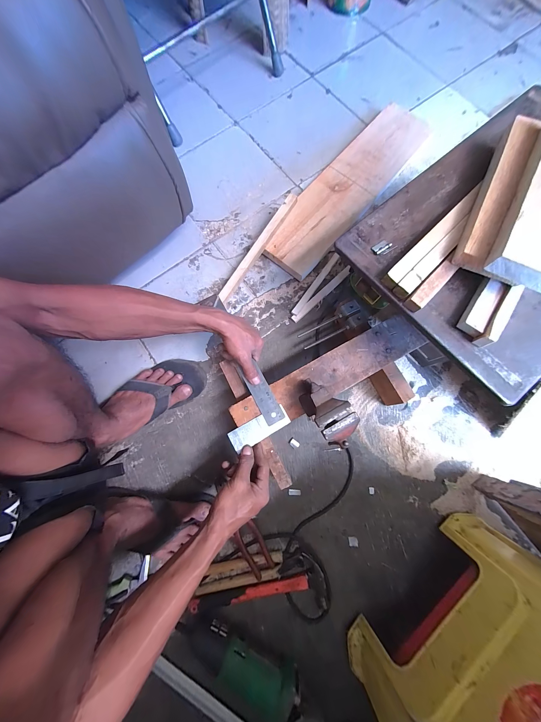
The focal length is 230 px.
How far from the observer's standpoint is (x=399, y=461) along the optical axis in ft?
1.673

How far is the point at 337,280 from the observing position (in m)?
0.596

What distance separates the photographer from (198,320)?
0.374 metres

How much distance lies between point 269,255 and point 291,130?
0.467m

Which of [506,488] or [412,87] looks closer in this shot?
[506,488]

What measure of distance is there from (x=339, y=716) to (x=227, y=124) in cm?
142.5

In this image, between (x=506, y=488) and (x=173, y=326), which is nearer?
(x=173, y=326)

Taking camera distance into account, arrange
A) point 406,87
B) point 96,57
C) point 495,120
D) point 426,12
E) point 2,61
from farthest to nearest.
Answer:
point 426,12 → point 406,87 → point 495,120 → point 96,57 → point 2,61

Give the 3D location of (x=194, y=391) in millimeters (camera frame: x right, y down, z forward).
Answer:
(-179, 72, 546)

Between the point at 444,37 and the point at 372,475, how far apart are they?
1400mm

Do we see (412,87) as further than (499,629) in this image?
Yes

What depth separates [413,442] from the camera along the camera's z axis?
0.514m

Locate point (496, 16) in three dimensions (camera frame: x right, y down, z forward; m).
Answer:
(0.762, -1.161, 0.779)

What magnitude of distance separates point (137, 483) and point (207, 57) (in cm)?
127.8

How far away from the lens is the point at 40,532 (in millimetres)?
290

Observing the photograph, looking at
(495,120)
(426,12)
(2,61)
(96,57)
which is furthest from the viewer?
(426,12)

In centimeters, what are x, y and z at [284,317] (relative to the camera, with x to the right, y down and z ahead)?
(3.6, -11.2, 59.1)

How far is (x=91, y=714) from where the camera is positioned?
0.754ft

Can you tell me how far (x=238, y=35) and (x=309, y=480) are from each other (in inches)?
54.36

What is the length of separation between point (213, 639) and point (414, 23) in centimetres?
179.7

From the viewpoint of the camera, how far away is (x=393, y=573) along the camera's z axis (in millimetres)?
466

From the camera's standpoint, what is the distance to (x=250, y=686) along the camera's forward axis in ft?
1.325

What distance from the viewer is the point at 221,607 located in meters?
0.452
